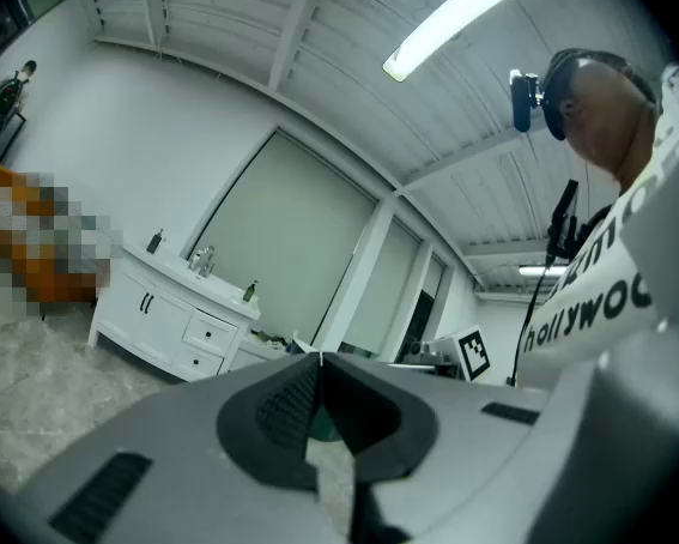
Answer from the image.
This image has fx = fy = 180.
the surface at 442,261 depth (from camera) (m) = 3.11
the cabinet located at 169,312 depth estimate (m) = 0.81
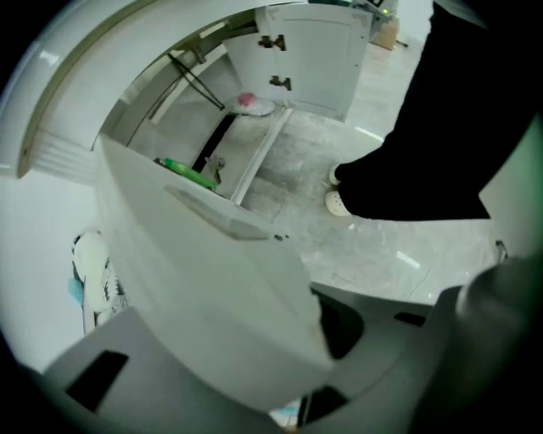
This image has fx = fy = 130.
the surface at 355,273 depth (from camera) (m) = 0.57
the surface at 176,119 depth estimate (m) = 0.47
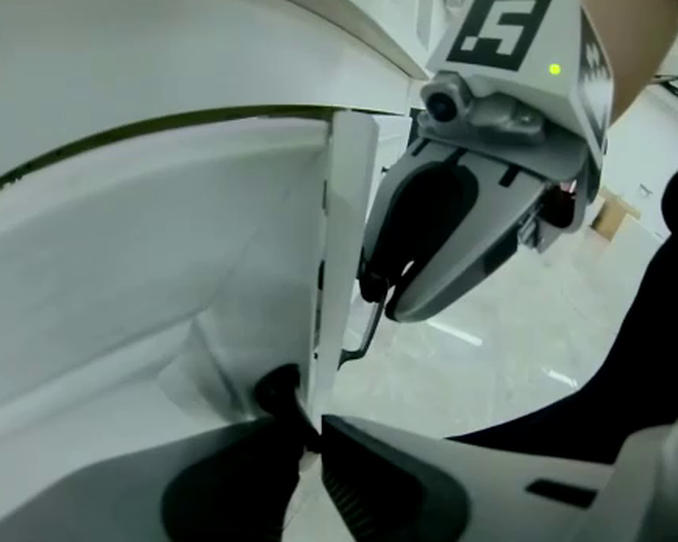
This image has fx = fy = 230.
the surface at 406,453 depth (from camera) (m) = 0.06
the surface at 394,410 depth estimate (m) = 0.60
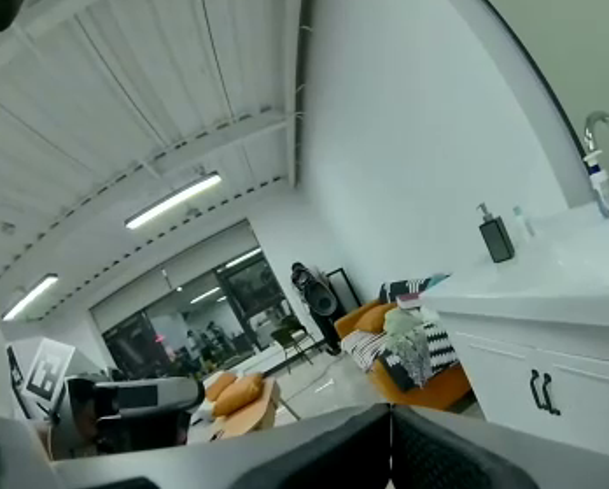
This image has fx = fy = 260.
the dark handle located at 545,393 depth (from camera) (m) = 0.33
the surface at 368,337 depth estimate (m) = 2.02
